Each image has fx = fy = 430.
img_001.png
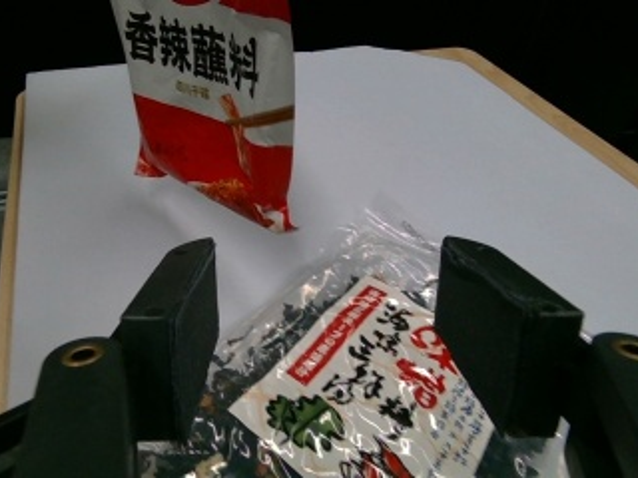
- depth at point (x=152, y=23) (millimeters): 217
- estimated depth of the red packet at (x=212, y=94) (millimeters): 218
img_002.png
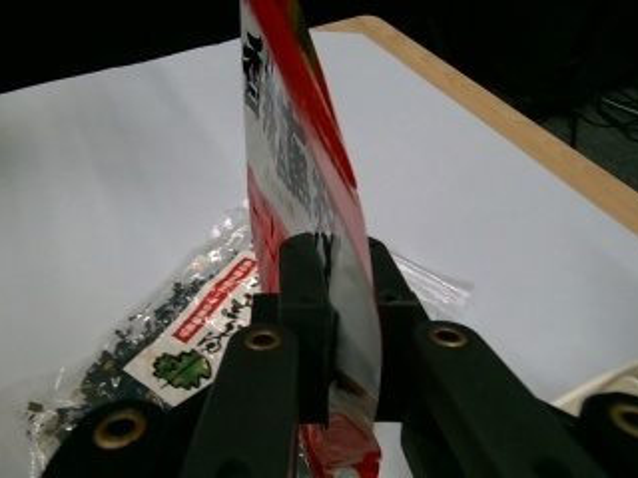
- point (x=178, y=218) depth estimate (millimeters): 366
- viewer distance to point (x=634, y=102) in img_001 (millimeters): 1363
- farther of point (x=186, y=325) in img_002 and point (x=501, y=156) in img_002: point (x=501, y=156) in img_002
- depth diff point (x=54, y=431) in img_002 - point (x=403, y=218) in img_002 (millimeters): -141
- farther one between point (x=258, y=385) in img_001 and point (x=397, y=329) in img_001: point (x=397, y=329) in img_001
